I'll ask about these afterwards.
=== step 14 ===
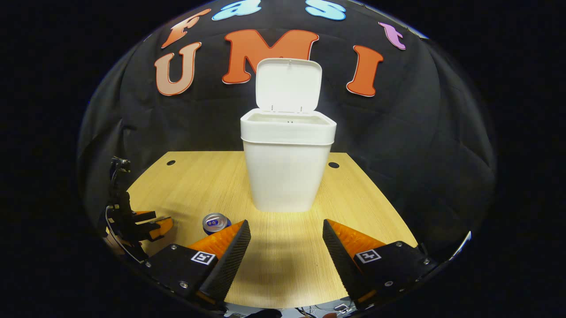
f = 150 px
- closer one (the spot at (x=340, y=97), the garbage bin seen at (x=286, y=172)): The garbage bin seen at (x=286, y=172).
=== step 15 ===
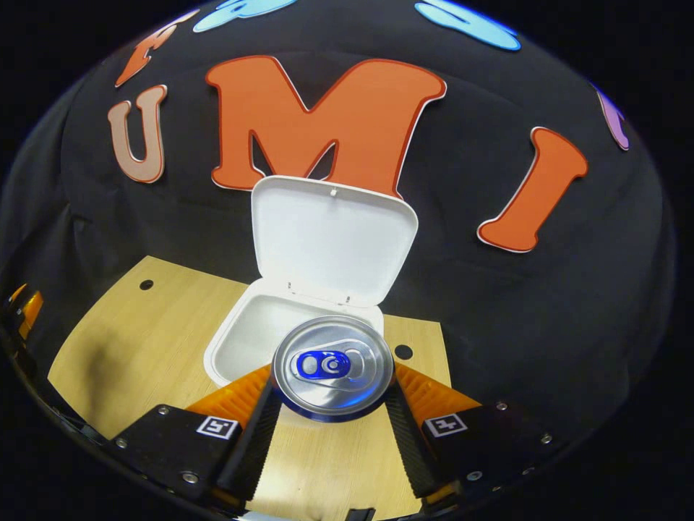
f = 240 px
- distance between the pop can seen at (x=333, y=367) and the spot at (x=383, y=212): 0.17 m.
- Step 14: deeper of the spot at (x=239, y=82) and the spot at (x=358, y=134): The spot at (x=358, y=134).
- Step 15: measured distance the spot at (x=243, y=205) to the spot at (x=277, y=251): 0.19 m.
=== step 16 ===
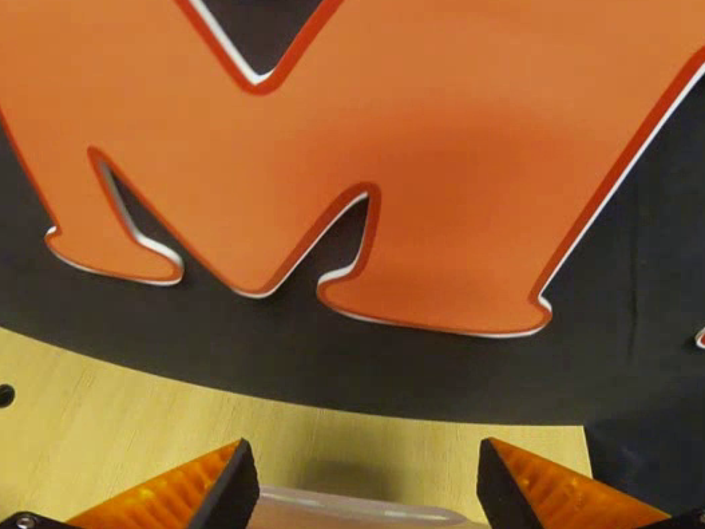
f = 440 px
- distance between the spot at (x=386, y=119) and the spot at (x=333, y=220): 0.06 m.
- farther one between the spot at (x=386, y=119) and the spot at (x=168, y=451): The spot at (x=168, y=451).
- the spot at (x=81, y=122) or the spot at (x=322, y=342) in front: The spot at (x=81, y=122).
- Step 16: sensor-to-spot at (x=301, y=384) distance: 0.46 m.
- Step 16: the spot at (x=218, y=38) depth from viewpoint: 0.12 m.
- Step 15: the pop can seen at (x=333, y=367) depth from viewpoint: 0.09 m.
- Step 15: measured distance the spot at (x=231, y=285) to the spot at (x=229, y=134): 0.50 m.
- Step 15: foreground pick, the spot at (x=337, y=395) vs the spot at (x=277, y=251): The spot at (x=337, y=395).
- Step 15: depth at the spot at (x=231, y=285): 0.63 m.
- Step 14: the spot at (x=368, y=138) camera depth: 0.64 m.
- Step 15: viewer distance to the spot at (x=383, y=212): 0.22 m.
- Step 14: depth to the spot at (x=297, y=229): 0.33 m.
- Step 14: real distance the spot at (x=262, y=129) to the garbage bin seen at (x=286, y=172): 0.11 m.
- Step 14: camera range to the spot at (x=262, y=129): 0.25 m.
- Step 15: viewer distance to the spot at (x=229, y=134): 0.28 m.
